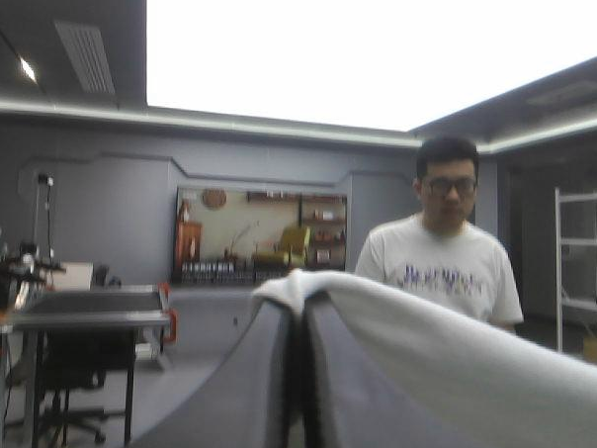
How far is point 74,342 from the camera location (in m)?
2.57

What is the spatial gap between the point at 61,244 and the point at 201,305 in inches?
53.78

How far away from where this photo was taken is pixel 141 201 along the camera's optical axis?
4.68 meters

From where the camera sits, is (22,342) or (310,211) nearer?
(22,342)

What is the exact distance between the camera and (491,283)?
1.33m

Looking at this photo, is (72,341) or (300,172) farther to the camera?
(300,172)

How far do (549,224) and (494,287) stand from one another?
387.4cm

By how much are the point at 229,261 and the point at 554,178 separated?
3.20 metres

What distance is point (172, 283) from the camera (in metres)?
4.56

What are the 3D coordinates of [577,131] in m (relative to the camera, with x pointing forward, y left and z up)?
(4.257, -2.419, 0.810)

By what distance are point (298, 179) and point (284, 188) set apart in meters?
0.18

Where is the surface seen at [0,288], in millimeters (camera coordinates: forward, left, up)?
(2557, 1533, -328)

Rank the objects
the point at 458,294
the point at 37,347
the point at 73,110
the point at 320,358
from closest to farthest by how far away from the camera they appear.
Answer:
the point at 320,358, the point at 458,294, the point at 37,347, the point at 73,110

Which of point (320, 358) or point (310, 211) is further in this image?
point (310, 211)

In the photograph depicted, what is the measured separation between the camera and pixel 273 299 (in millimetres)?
110

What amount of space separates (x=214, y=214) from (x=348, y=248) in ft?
4.51

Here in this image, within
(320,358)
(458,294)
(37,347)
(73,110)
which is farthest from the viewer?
(73,110)

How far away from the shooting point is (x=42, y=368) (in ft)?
8.25

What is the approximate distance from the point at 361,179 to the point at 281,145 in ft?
3.02

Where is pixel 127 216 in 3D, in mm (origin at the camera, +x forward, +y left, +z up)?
(4622, 1618, 77)

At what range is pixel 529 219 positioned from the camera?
4923mm

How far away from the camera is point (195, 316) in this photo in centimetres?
442.8

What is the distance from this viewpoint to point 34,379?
97.80 inches
